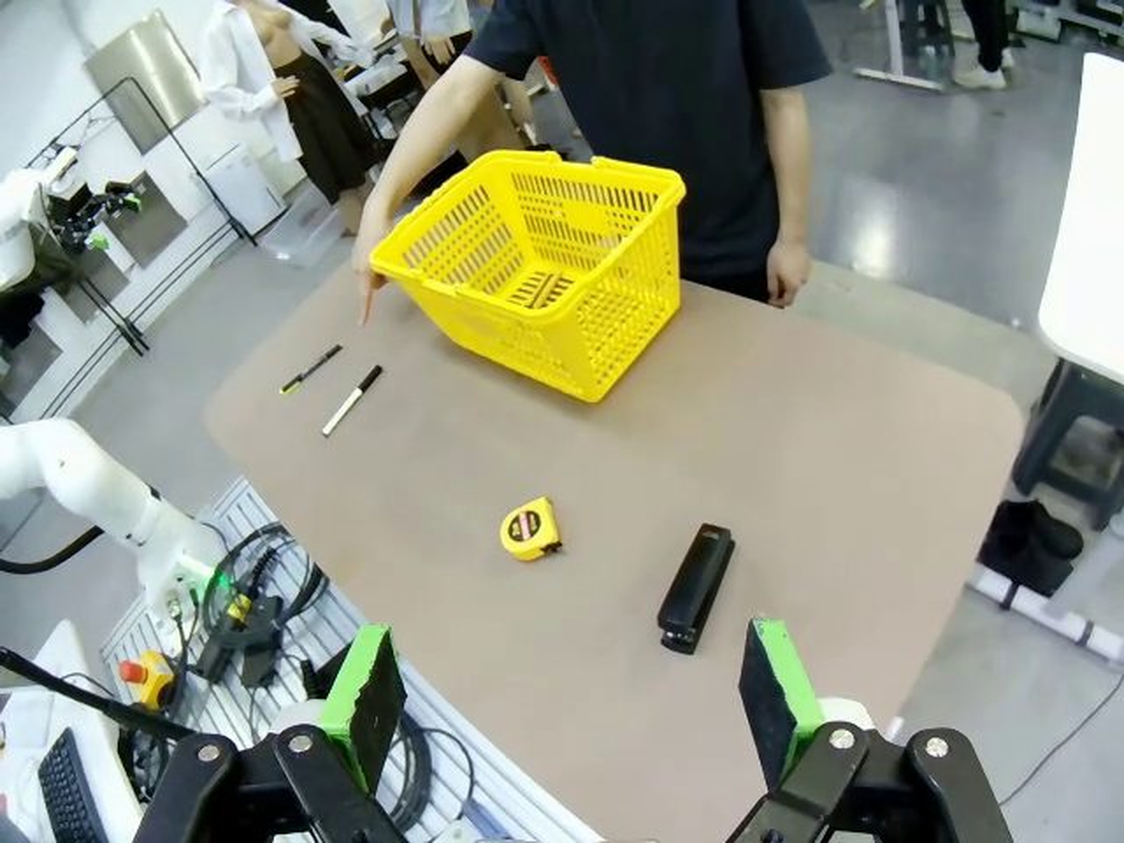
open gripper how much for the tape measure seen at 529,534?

6 cm

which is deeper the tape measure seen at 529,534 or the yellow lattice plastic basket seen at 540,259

the yellow lattice plastic basket

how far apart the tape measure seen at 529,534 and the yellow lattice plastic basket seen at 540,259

47 cm

